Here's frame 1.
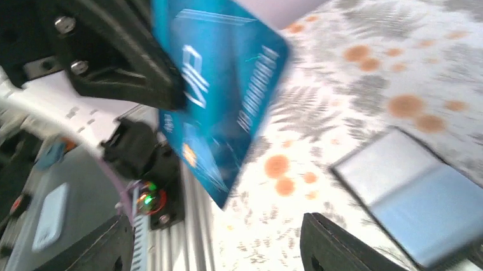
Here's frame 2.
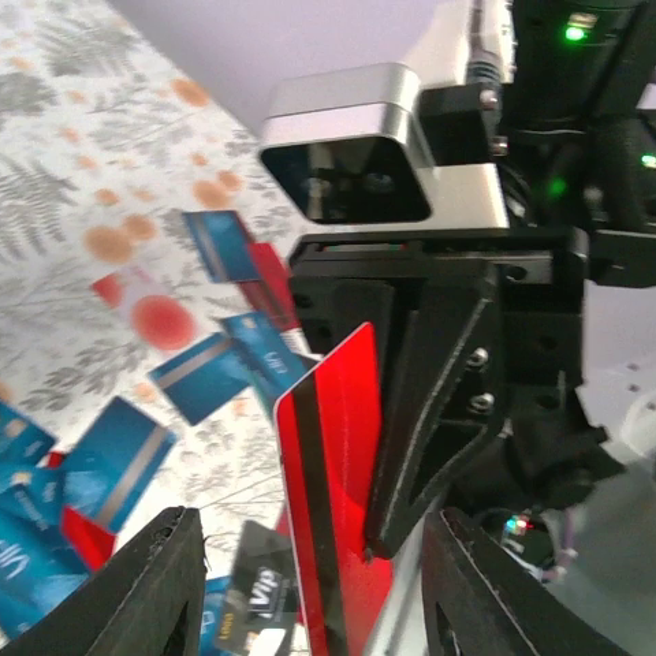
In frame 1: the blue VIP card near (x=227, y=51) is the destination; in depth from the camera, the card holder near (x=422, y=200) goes closer
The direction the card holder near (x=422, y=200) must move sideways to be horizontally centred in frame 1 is left.
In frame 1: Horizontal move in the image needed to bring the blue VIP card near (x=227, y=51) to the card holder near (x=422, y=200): right.
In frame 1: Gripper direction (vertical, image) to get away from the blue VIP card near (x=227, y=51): down.
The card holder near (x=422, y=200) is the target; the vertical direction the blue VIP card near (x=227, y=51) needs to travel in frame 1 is down.
